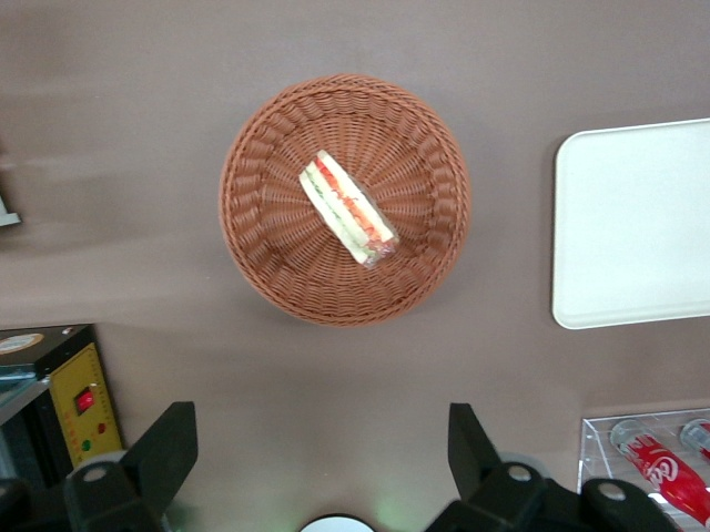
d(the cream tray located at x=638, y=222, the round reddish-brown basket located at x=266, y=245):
49 centimeters
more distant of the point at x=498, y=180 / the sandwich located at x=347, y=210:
The point at x=498, y=180
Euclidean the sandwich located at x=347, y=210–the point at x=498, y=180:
22 centimeters
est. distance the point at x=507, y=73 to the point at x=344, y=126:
21 centimeters
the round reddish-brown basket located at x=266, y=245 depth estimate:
55 centimeters
